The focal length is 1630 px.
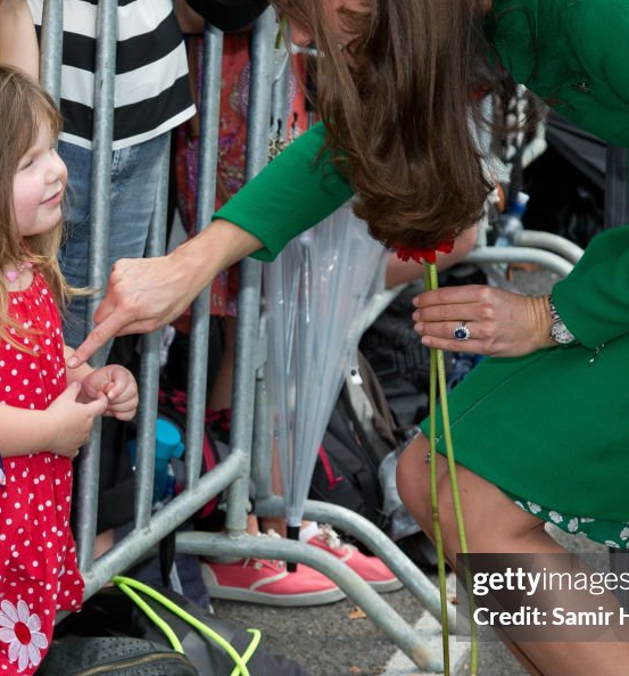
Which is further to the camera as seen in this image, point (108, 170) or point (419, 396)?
point (419, 396)

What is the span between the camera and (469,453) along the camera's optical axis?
266cm

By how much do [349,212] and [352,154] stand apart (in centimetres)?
141

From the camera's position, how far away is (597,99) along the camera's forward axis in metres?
2.49

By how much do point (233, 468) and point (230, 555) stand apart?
0.71 ft

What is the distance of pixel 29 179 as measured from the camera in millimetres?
2797

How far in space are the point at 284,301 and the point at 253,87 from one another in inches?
20.3

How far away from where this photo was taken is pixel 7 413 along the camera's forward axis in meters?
2.71

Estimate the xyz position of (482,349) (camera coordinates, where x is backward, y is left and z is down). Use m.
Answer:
(-2.68, -0.28, 0.02)

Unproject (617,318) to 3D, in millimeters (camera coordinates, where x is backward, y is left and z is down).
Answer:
(-2535, -473, -31)

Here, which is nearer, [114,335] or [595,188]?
[114,335]

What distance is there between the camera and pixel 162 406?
13.4 feet

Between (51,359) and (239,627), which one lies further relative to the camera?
(239,627)

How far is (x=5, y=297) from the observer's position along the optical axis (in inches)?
109

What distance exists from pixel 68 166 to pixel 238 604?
1.40 meters

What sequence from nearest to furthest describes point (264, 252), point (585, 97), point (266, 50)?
point (585, 97) → point (264, 252) → point (266, 50)

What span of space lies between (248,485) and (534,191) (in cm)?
381

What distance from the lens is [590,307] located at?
2553mm

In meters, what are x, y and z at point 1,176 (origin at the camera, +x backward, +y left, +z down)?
(-2.78, 0.53, -0.27)

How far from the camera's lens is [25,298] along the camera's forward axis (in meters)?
2.83

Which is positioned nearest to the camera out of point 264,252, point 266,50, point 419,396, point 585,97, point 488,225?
point 585,97

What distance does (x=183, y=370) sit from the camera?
14.1 ft

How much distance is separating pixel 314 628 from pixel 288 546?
0.35 meters
